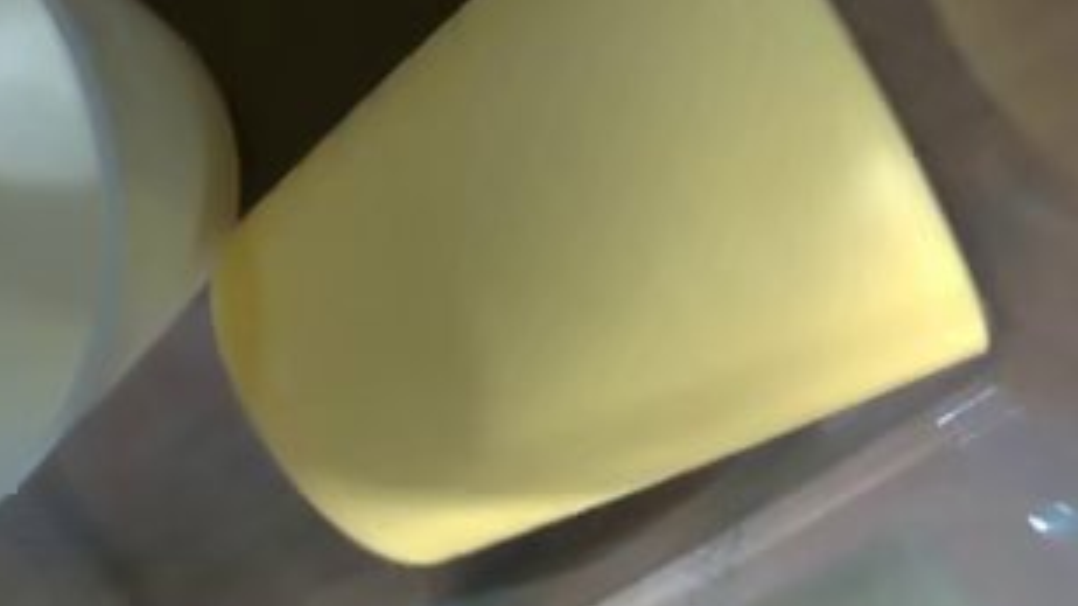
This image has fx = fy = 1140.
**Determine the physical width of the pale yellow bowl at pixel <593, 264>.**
8.3 cm

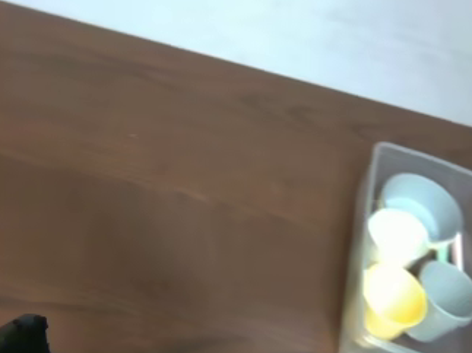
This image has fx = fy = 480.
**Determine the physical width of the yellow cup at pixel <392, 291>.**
6.8 cm

